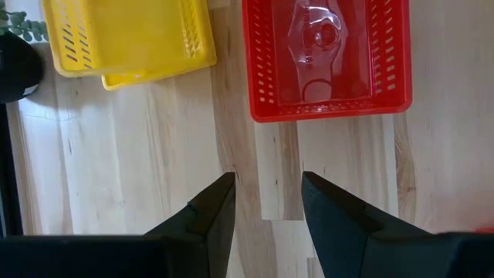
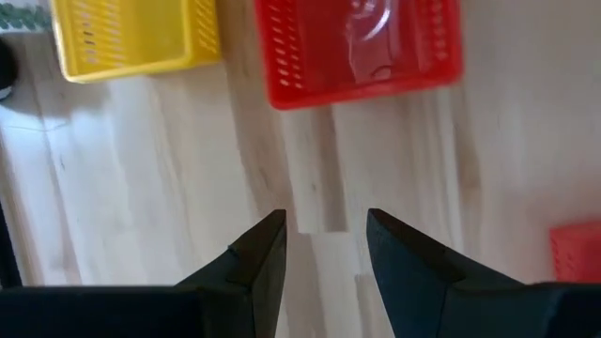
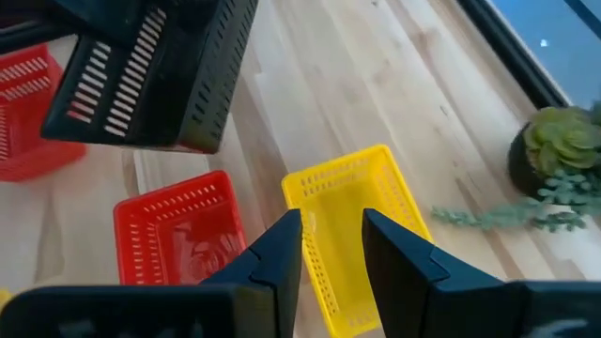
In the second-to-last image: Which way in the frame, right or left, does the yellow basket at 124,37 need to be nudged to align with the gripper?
right
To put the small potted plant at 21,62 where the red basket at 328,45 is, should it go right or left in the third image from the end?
right
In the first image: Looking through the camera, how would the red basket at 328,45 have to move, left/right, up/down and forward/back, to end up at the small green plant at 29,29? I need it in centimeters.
left by 34.2 centimetres, up by 4.3 centimetres, forward by 6.0 centimetres
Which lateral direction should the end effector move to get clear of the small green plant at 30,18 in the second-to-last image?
right
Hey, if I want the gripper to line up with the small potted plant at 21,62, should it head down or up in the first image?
up
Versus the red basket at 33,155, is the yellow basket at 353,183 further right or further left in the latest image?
right
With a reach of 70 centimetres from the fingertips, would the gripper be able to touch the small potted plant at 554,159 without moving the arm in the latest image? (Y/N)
Y
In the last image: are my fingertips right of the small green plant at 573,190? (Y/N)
N
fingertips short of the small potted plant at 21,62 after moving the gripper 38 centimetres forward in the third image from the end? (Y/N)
N
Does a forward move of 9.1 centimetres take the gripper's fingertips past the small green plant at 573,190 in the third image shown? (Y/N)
N
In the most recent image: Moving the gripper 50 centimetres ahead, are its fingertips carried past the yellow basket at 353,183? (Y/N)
Y
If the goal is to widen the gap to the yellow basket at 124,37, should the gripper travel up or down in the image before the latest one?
down
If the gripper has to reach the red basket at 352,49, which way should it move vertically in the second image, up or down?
up
